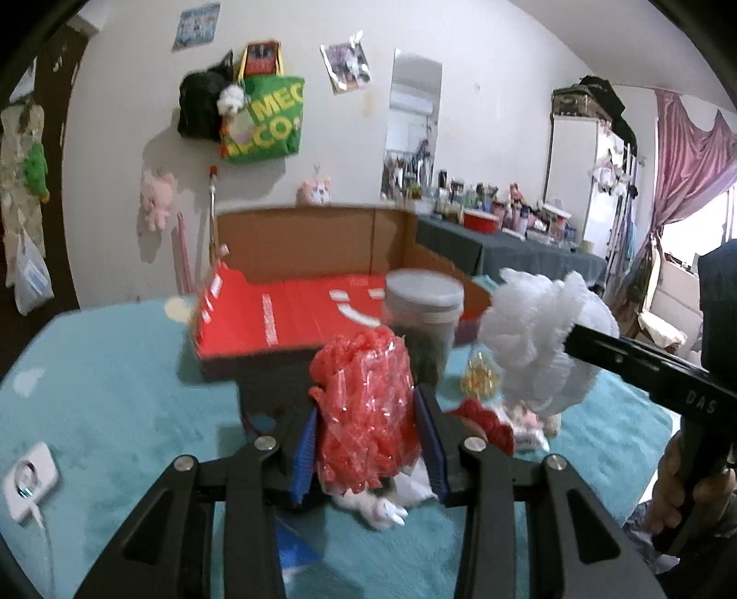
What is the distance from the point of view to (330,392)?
103 millimetres

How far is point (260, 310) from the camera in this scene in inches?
15.68

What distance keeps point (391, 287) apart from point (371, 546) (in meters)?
0.177

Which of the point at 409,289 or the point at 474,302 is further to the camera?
the point at 474,302

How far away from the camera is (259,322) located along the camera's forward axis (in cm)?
36.6

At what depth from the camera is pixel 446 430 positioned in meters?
0.091

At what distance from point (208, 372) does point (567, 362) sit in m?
0.294

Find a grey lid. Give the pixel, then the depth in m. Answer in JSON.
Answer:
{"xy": [424, 295], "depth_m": 0.184}

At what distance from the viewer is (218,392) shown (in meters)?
0.247

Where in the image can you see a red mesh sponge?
[364,406]

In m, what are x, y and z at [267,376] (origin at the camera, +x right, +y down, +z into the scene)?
(-0.071, 0.040, 0.186)

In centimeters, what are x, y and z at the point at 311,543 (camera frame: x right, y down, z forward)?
(-3.7, 14.4, 13.6)

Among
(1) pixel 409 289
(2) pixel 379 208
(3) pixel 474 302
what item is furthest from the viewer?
(2) pixel 379 208

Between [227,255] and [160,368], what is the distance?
238mm

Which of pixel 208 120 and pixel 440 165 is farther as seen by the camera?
pixel 440 165

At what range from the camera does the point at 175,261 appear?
1107 mm

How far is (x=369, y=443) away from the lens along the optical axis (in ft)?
0.307

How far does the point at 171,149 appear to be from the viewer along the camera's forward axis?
2.792ft

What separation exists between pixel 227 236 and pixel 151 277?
1081 mm
